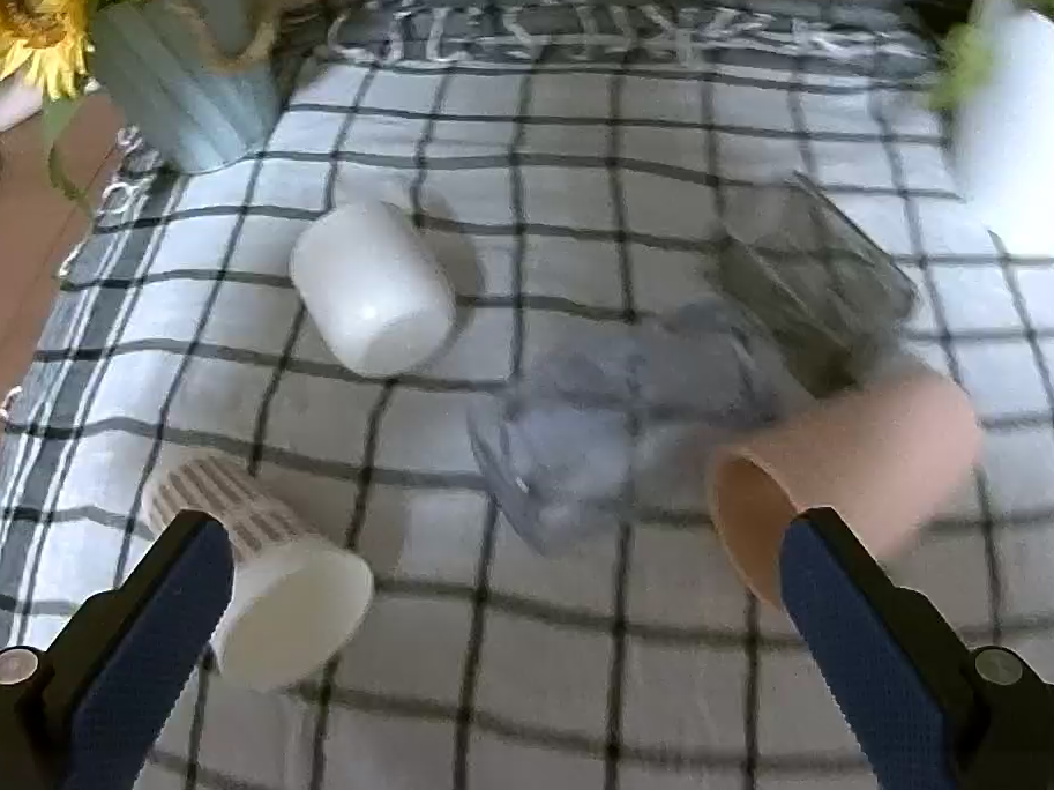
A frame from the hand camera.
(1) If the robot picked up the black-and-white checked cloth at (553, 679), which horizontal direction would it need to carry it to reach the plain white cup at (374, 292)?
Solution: left
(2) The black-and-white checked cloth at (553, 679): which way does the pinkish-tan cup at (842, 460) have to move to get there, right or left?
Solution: left
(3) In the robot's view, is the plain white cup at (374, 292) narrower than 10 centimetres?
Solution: yes
